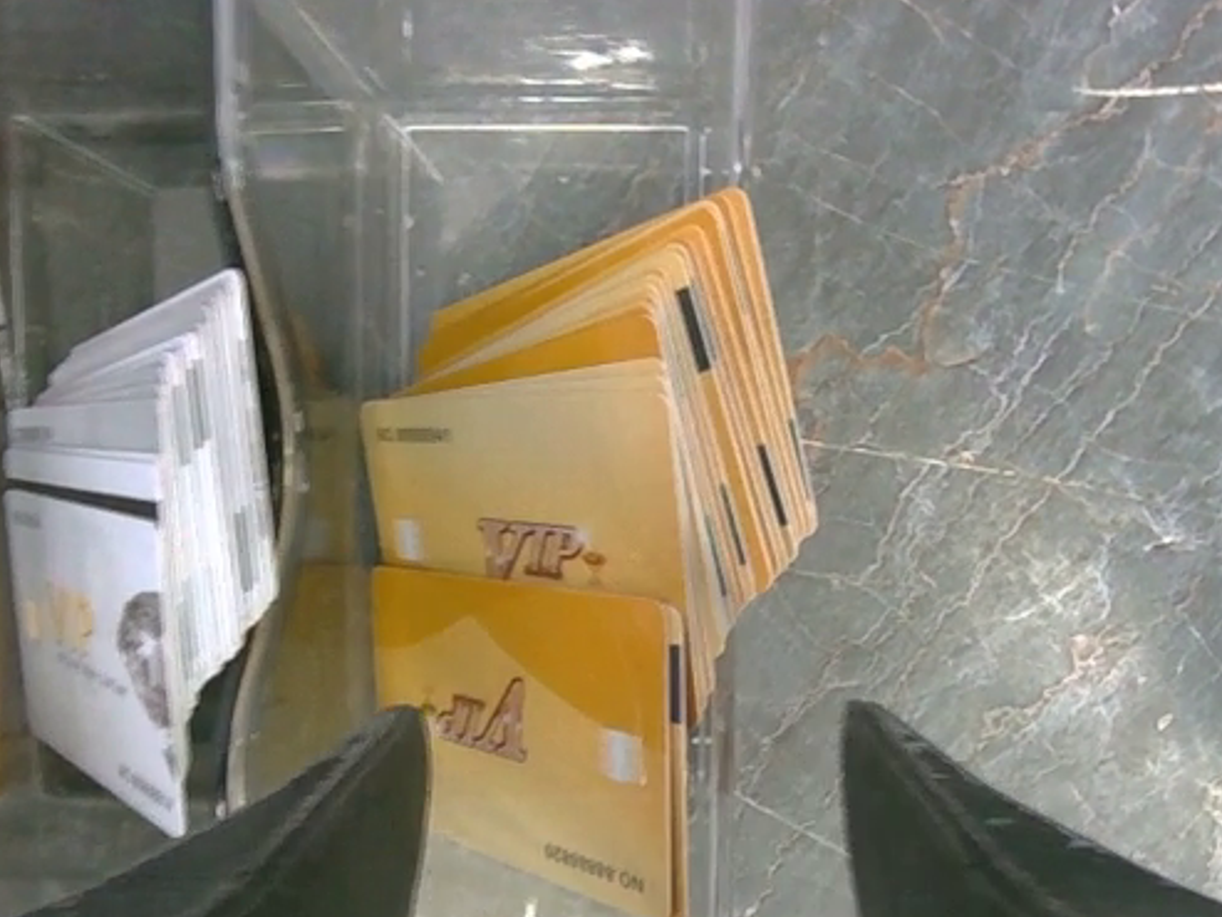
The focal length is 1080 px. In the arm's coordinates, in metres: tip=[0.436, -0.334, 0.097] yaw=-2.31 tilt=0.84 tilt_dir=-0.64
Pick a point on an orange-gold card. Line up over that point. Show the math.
Orange-gold card: pixel (536, 667)
Where the gripper would land: (641, 711)
Gap right in the image ~ -0.020 m
Gap up in the image ~ 0.005 m
Image right, in the arm's axes = (cos(yaw), sin(yaw)) = (cos(-2.31), sin(-2.31)) = (-0.674, -0.739)
Image up, in the arm's axes = (-sin(yaw), cos(yaw)) = (0.739, -0.674)
Move = gap right * image right + gap up * image up = -0.020 * (-0.674, -0.739) + 0.005 * (0.739, -0.674) = (0.017, 0.011) m
New position = tip + move = (0.436, -0.334) + (0.017, 0.011) = (0.453, -0.323) m
Distance to move = sqrt(0.017**2 + 0.011**2) = 0.02025 m
Lined up already (within 0.02 m)? 0.02025 >= 0.02, so no
